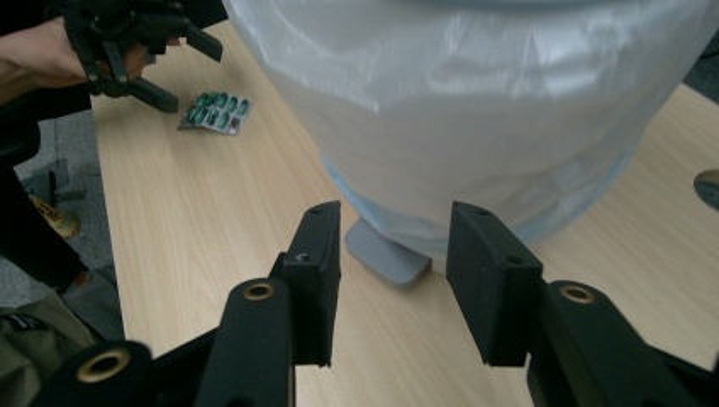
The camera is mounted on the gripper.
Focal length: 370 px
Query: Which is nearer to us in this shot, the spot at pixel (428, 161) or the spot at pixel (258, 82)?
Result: The spot at pixel (428, 161)
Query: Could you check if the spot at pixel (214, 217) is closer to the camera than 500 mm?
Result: Yes
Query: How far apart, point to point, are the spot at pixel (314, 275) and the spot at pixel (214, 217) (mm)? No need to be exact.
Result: ~319 mm
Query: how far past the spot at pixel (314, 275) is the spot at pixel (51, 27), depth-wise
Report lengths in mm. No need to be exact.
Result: ~278 mm
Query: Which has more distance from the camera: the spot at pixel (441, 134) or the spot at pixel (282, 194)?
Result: The spot at pixel (282, 194)
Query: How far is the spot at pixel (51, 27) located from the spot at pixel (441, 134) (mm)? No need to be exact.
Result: ~422 mm
